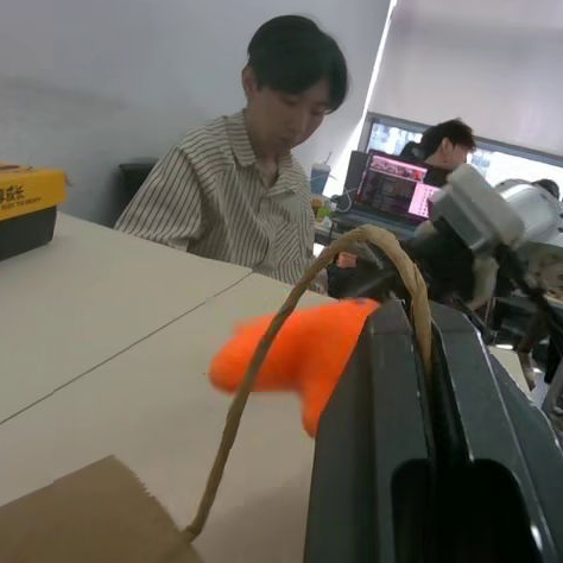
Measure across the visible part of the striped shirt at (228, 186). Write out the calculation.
True span ~ 35.2 cm
Edges: (157, 164), (312, 212)
Apparent span = sqrt((312 - 157)**2 + (212 - 164)**2) = 162 px
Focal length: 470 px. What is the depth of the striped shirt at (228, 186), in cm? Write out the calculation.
Distance from the camera = focal length * true span / apparent span = 470 * 35.2 / 162 = 102.1 cm
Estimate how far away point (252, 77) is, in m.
0.906
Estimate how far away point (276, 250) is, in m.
1.017
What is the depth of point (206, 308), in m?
0.578
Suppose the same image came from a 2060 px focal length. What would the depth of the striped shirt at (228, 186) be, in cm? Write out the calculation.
Distance from the camera = focal length * true span / apparent span = 2060 * 35.2 / 162 = 447.6 cm
